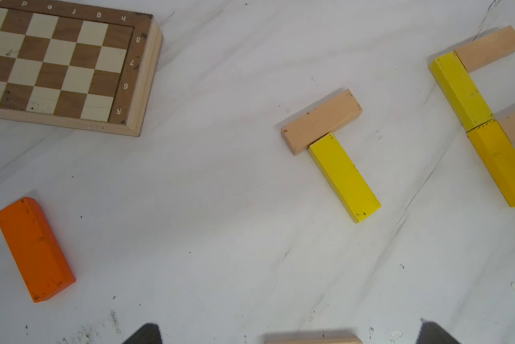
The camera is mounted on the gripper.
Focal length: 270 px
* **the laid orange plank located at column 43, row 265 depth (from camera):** 24.0 centimeters
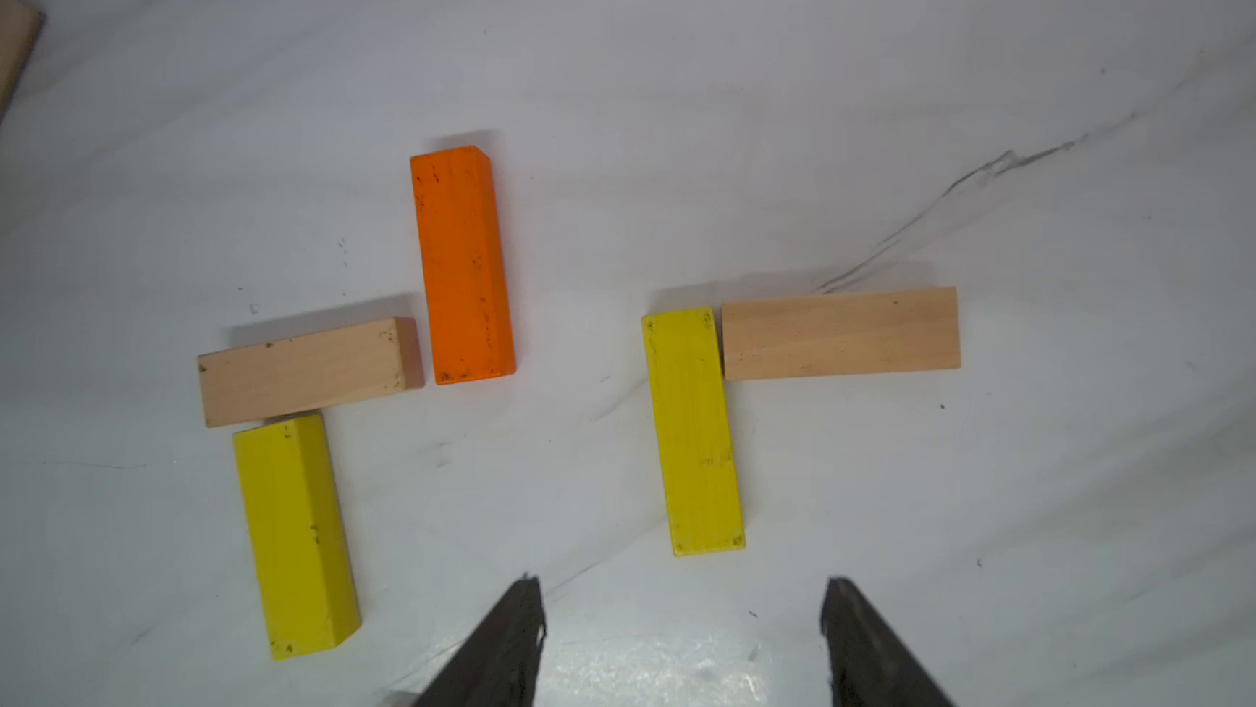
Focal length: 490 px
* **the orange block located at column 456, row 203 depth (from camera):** 19.7 centimeters
